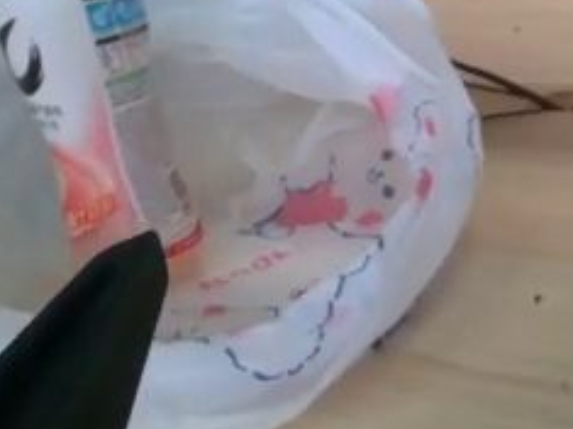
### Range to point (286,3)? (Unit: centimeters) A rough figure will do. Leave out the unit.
48

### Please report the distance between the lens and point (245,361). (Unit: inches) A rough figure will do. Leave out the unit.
13

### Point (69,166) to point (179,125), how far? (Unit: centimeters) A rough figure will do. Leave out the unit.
11

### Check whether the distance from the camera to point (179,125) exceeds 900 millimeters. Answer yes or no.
no

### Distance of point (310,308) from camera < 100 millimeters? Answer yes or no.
no

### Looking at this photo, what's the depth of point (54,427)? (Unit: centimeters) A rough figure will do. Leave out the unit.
9

